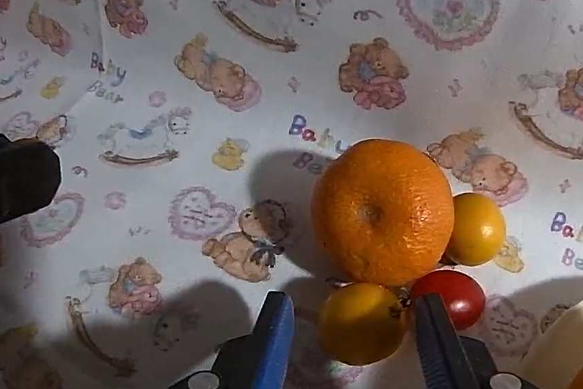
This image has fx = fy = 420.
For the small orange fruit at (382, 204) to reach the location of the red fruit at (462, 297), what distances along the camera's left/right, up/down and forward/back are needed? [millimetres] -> 29 mm to the right, 33 mm down and 10 mm forward
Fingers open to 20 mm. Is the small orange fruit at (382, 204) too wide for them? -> yes
